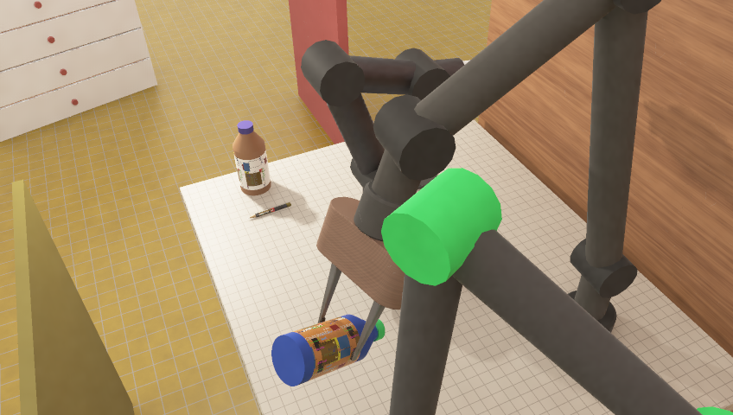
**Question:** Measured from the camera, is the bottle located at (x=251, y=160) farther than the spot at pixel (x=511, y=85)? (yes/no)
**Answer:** yes

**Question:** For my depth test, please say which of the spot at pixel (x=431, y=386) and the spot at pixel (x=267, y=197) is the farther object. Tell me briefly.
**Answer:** I think the spot at pixel (x=267, y=197).

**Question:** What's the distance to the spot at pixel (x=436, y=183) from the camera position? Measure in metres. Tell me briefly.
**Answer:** Estimated at 0.422 meters.

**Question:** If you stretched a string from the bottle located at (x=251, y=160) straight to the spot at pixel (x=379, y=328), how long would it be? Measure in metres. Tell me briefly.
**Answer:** About 0.527 meters, straight-line.

